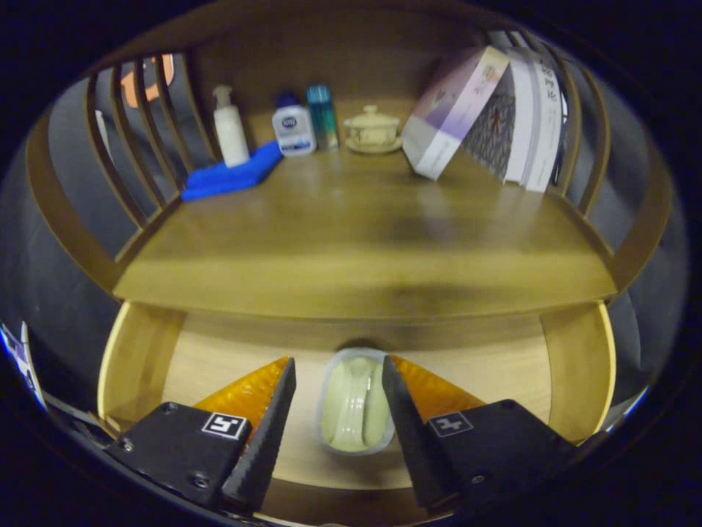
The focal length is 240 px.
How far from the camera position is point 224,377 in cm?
20.2

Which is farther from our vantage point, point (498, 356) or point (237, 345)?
point (237, 345)

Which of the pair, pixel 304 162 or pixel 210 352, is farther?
pixel 304 162

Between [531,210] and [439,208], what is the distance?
0.119m

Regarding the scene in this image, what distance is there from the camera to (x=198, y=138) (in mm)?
298

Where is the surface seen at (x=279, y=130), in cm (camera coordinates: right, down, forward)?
(-11.0, -24.2, 30.2)

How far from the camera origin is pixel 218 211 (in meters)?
0.245

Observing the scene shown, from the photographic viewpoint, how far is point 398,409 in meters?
0.088

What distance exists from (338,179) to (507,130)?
22.9 centimetres

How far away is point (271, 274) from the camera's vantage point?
0.542 ft

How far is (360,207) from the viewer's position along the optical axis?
216 mm

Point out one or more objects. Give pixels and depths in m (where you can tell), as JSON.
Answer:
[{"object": "saucer", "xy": [372, 149], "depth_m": 0.303}, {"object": "teal bottle", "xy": [322, 116], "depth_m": 0.294}, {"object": "small white bottle", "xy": [293, 128], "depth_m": 0.300}, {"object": "wooden drawer", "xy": [141, 359]}, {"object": "clear plastic wrap", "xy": [355, 402]}, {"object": "countertop", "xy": [371, 249], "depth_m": 0.174}]

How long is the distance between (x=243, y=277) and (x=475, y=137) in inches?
14.95

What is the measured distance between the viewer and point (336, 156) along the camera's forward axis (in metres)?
0.330

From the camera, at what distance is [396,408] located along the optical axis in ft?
0.301

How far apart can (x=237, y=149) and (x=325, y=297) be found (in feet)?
1.119

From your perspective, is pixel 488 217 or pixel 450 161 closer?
pixel 488 217

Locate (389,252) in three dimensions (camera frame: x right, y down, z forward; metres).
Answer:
(0.028, -0.010, 0.171)
